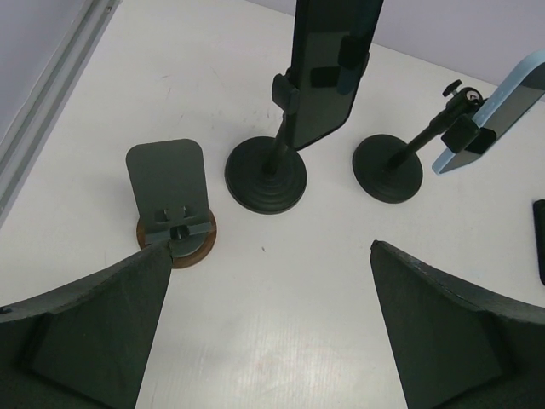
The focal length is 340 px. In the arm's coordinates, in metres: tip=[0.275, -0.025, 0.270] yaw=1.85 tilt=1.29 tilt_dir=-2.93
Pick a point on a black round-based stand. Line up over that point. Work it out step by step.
Black round-based stand: pixel (264, 192)
Where the gripper would land: (222, 309)
Error right in the picture ≈ 0.045 m
Error up in the picture ≈ 0.145 m
Picture right, in the arm's axes = (cos(yaw), sin(yaw)) = (cos(1.85), sin(1.85)) = (-0.276, 0.961)
Picture up, in the arm's axes = (-sin(yaw), cos(yaw)) = (-0.961, -0.276)
Move = error right · picture right + error up · picture up = 0.045 · (-0.276, 0.961) + 0.145 · (-0.961, -0.276) = (-0.152, 0.003) m
Target = tip + move = (0.275, -0.025) + (-0.152, 0.003) = (0.123, -0.022) m
Length of the move = √((-0.152)² + 0.003²) = 0.152 m
Lined up to begin with (within 0.02 m)? 0.152 ≥ 0.02, so no
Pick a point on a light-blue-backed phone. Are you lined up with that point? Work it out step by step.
Light-blue-backed phone: pixel (521, 89)
Where the gripper would land: (222, 309)
Error right in the picture ≈ 0.223 m
Error up in the picture ≈ 0.159 m
Picture right, in the arm's axes = (cos(yaw), sin(yaw)) = (cos(1.85), sin(1.85)) = (-0.276, 0.961)
Picture up, in the arm's axes = (-sin(yaw), cos(yaw)) = (-0.961, -0.276)
Move = error right · picture right + error up · picture up = 0.223 · (-0.276, 0.961) + 0.159 · (-0.961, -0.276) = (-0.214, 0.170) m
Target = tip + move = (0.275, -0.025) + (-0.214, 0.170) = (0.061, 0.145) m
Length of the move = √((-0.214)² + 0.170²) = 0.273 m
Lined up (within 0.02 m)? 0.273 ≥ 0.02, so no
